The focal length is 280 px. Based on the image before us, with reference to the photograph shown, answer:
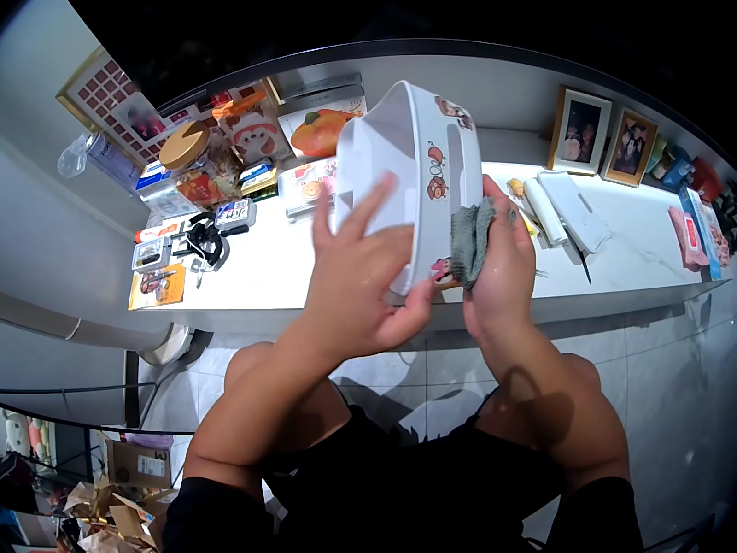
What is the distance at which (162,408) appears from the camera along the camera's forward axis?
766 millimetres

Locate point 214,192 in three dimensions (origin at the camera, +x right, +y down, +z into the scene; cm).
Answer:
(-30.1, -16.9, 48.1)

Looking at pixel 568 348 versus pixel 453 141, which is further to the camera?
pixel 568 348

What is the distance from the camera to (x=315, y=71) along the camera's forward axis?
0.434 m

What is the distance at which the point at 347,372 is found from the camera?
0.799 m

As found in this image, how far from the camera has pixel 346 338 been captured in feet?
0.744

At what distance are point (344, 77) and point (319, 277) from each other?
0.405 meters

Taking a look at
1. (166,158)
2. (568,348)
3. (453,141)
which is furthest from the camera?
(568,348)

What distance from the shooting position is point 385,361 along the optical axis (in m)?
0.798

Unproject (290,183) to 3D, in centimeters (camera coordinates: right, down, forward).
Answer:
(-14.5, -17.5, 49.4)

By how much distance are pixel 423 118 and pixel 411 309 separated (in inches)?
6.43

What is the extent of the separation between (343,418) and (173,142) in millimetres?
585

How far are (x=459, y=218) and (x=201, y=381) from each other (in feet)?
3.161

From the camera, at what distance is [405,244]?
223 millimetres

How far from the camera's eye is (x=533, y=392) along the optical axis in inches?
8.87

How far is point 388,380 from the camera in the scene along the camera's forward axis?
773 mm

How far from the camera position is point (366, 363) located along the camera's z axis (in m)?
0.807

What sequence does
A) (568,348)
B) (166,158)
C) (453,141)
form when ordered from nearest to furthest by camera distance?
(453,141)
(166,158)
(568,348)

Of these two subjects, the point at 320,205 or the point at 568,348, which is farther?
the point at 568,348

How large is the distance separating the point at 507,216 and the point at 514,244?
0.098ft

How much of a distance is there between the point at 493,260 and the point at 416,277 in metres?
0.073

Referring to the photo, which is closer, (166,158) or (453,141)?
(453,141)

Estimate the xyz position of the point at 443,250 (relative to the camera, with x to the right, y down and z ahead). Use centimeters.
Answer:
(6.6, -2.3, 24.3)
